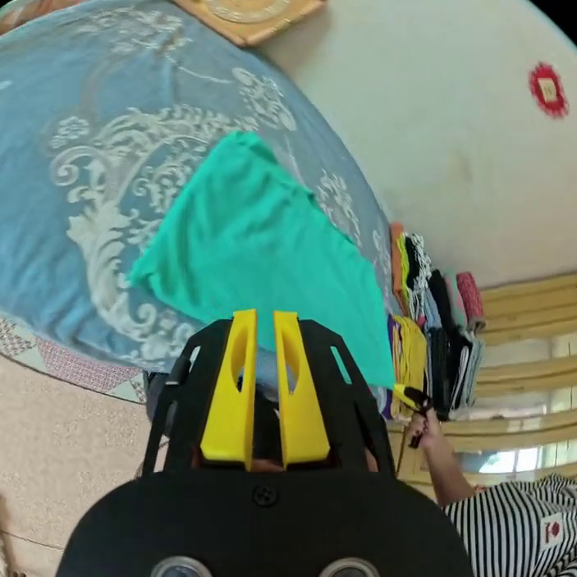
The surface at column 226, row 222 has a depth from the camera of 38 cm.
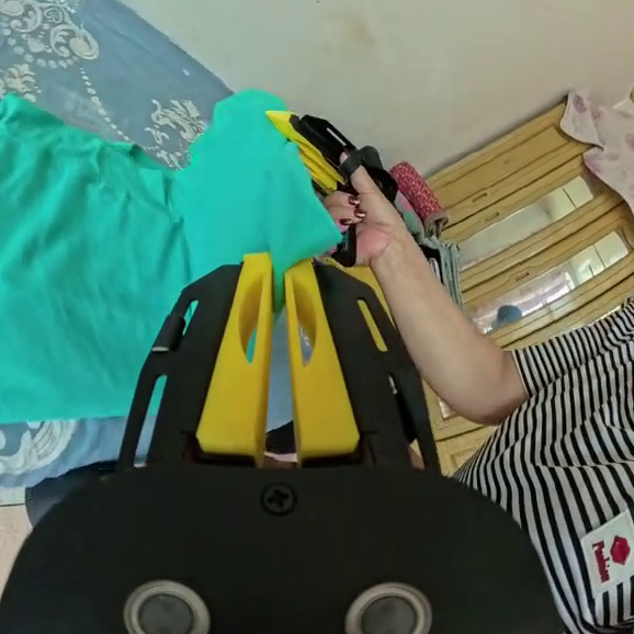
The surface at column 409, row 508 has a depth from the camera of 5 cm.
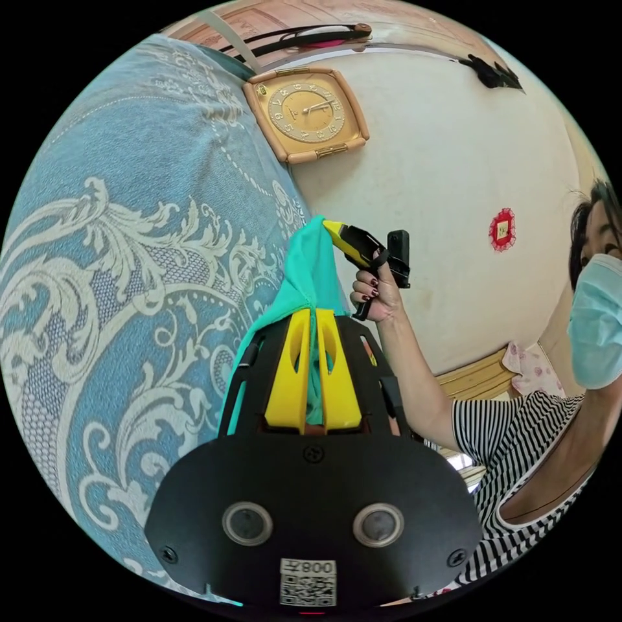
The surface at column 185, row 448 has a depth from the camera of 8 cm.
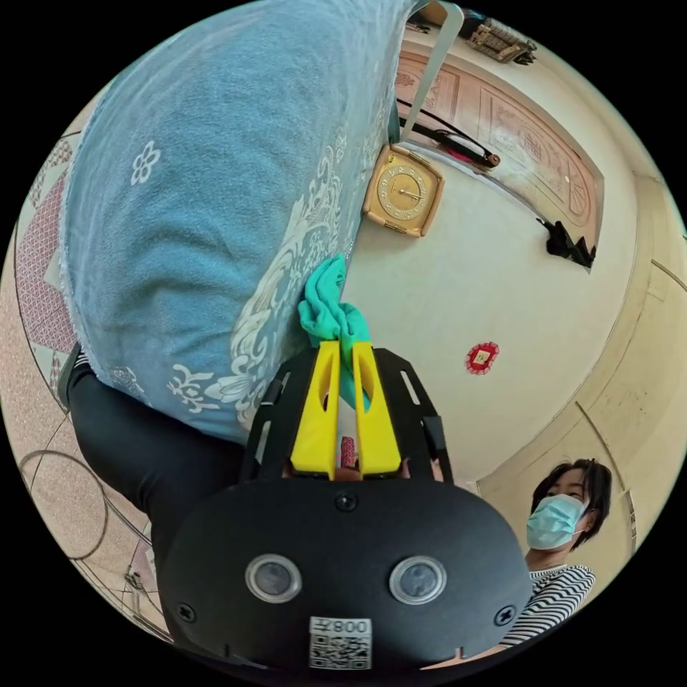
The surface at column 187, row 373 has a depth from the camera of 16 cm.
